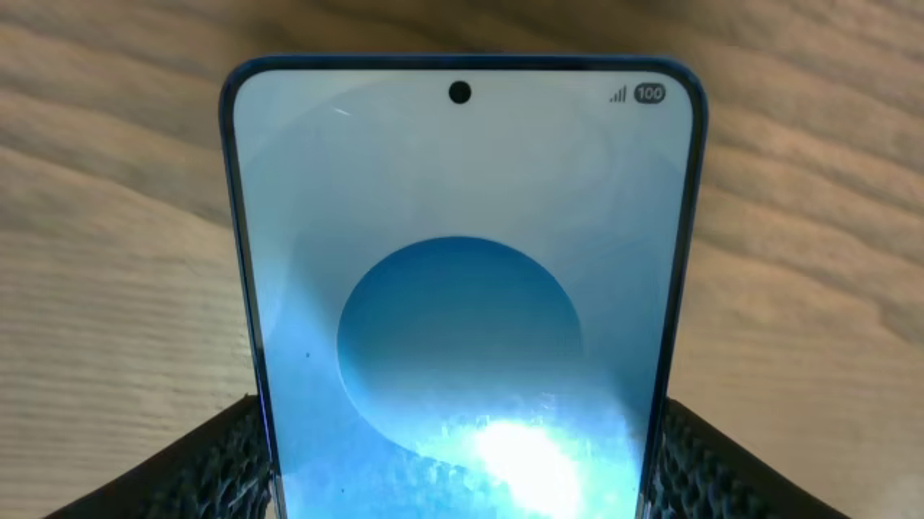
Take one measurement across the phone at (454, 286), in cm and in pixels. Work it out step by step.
Real size ≈ 7.2 cm
Edge pixels: (244, 286), (682, 286)
Size in the image = 682 - 244 = 438 px
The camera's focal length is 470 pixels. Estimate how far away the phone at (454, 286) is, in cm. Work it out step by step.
Depth = focal length * real size / size in the image = 470 * 7.2 / 438 = 7.7 cm
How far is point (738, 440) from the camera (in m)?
0.15
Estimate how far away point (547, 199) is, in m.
0.07
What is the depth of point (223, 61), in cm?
10.0
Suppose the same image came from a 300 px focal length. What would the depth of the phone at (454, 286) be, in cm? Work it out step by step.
Depth = focal length * real size / size in the image = 300 * 7.2 / 438 = 4.9 cm
